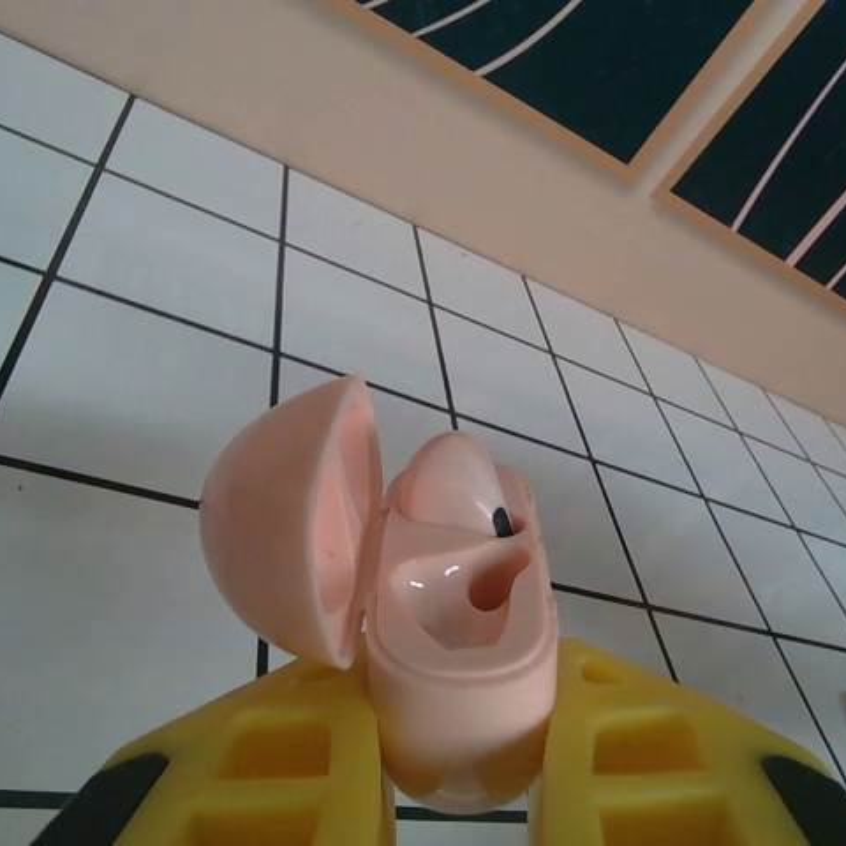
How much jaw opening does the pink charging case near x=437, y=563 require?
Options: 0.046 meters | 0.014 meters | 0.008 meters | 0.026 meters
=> 0.046 meters
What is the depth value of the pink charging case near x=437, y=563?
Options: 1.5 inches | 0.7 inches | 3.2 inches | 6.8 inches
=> 3.2 inches
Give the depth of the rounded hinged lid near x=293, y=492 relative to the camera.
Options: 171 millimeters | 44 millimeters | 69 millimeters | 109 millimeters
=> 69 millimeters
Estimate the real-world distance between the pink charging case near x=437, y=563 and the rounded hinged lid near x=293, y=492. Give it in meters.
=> 0.021 meters.
